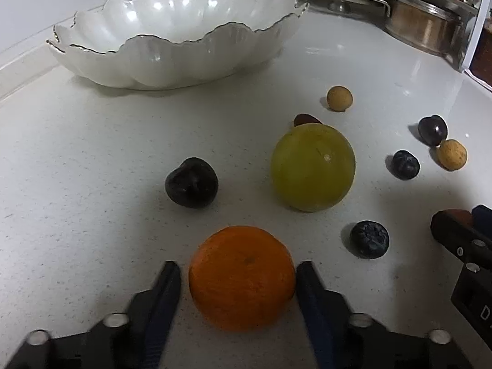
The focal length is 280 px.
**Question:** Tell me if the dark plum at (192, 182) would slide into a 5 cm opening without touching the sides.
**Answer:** yes

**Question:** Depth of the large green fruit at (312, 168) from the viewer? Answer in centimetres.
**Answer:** approx. 13.4 cm

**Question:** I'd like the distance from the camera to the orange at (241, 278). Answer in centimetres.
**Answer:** approx. 9.8 cm

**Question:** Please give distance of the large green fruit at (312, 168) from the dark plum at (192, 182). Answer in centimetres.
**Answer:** approx. 6.3 cm

